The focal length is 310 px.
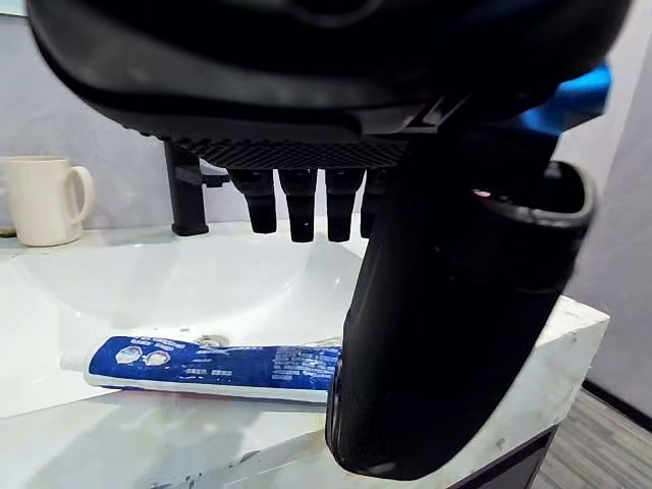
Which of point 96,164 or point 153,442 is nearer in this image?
point 153,442

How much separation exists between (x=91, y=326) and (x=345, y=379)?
510 mm

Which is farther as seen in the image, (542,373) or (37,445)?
(542,373)

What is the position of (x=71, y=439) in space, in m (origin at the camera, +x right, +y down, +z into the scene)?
(-0.143, 0.096, 0.161)

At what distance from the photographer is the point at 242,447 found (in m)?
0.166

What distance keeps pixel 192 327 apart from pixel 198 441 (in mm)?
360

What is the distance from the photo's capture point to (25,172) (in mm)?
381

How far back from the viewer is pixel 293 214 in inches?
5.61

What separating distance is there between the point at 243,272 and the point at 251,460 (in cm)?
39.0

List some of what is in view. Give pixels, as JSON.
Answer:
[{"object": "blue toothpaste tube", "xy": [218, 366]}]

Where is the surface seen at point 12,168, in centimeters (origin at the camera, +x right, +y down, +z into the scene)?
(-41.3, -11.5, 37.8)

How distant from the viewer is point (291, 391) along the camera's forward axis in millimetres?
195

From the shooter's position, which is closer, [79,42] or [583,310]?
[79,42]

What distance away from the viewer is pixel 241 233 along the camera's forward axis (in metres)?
0.532

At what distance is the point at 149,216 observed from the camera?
1.731ft

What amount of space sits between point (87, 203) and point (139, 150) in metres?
0.116

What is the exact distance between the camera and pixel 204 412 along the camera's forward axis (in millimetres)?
184

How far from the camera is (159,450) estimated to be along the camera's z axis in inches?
6.30
